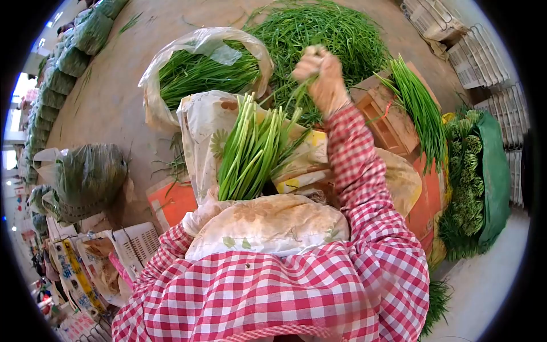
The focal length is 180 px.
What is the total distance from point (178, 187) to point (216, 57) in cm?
64.2

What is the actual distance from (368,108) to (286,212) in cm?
58.5

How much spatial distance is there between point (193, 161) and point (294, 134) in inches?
11.51

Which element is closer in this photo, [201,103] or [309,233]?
[309,233]

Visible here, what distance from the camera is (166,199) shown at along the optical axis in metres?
0.816

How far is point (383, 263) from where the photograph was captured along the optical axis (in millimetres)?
132

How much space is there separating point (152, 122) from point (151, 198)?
467 millimetres

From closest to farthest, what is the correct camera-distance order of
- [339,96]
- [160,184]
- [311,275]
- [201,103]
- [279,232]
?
[311,275], [279,232], [339,96], [201,103], [160,184]

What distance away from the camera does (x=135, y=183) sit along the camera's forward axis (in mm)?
843

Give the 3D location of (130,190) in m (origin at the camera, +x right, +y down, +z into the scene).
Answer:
(-0.853, 0.107, 0.830)

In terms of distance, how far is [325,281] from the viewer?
108 mm

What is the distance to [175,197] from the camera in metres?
0.801

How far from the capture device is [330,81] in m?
0.243

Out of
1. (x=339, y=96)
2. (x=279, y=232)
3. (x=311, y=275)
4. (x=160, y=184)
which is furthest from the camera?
(x=160, y=184)

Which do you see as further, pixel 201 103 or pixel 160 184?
pixel 160 184

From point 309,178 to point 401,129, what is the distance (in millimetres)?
424

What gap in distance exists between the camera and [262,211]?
0.228m

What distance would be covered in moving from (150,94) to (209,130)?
47.9 centimetres

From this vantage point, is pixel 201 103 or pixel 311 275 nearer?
pixel 311 275

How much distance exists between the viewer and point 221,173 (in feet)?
0.969

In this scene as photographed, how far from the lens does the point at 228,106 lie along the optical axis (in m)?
0.377

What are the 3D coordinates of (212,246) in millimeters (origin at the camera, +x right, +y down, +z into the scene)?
(-71, 93, 199)

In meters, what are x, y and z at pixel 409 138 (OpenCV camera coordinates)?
(0.498, -0.123, 0.461)
